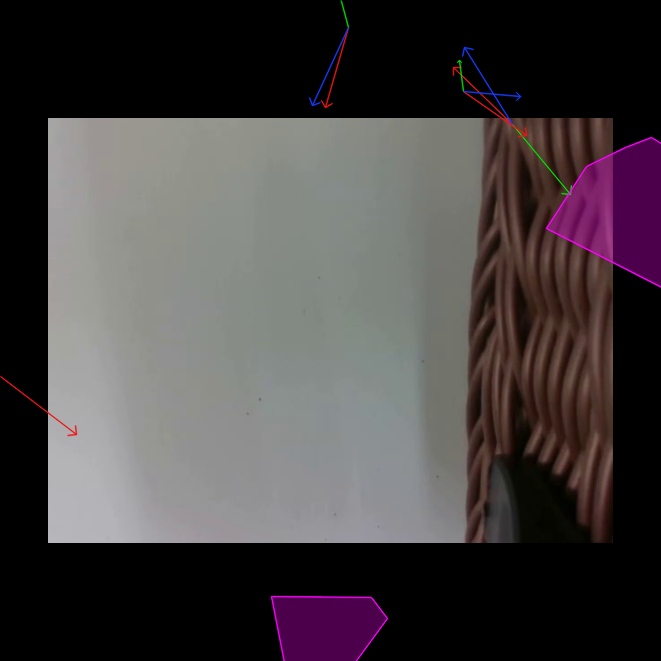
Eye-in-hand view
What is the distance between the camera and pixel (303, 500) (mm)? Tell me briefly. Depth: 252 mm.
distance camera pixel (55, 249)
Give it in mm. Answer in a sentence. I'd estimate 213 mm.
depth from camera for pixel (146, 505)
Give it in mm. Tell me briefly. Close to 227 mm.
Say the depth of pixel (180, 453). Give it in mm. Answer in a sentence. That's 232 mm.
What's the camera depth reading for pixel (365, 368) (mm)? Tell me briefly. Somewhere near 262 mm.
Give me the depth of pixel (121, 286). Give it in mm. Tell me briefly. About 222 mm.
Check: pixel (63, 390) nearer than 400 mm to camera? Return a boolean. True
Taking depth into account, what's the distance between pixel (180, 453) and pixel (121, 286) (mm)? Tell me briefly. 72 mm or so.
